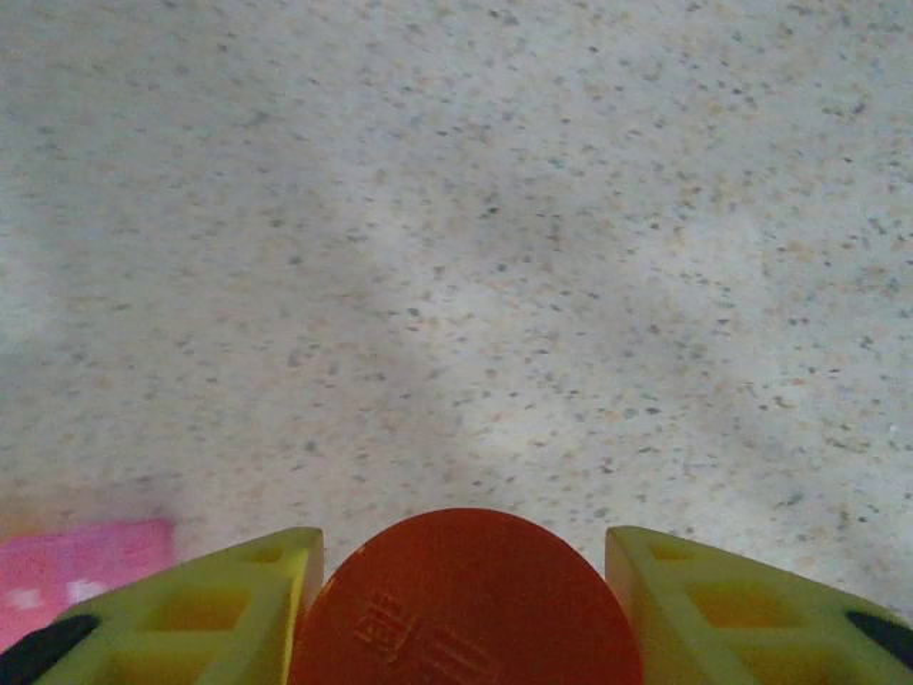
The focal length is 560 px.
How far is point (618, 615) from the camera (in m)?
0.073
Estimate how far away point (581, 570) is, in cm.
7.7
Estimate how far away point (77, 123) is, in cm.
24.1
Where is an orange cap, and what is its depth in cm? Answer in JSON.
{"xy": [461, 595], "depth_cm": 7.5}
